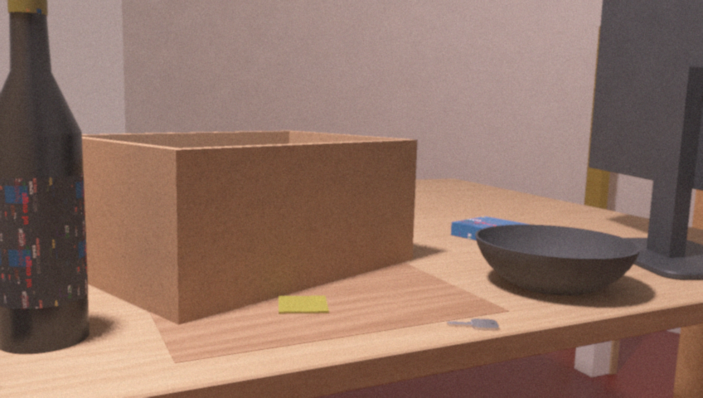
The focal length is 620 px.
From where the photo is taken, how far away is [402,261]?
86.6cm

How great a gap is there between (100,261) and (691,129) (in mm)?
796

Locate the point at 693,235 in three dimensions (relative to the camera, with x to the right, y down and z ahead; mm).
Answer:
(616, 65, 1120)

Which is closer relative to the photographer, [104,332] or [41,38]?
[41,38]

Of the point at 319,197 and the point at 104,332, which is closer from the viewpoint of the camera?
the point at 104,332

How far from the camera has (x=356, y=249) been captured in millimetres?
788

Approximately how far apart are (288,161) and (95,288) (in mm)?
268

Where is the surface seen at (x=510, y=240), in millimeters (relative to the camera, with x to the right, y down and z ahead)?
(217, 56, 849)

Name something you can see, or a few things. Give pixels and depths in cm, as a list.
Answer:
- bowl (556, 268): 68.1 cm
- tile (303, 304): 66.5 cm
- key (477, 324): 62.0 cm

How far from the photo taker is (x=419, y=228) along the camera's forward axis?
43.86 inches

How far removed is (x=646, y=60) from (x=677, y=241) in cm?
30.1

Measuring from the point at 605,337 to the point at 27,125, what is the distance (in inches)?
23.47

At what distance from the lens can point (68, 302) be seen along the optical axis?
0.54 m

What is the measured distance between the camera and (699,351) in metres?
1.81

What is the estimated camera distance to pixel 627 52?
1.05 m

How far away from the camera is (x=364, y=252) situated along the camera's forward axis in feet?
2.63

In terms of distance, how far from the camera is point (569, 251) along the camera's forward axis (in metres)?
0.84

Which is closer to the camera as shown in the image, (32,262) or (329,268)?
(32,262)
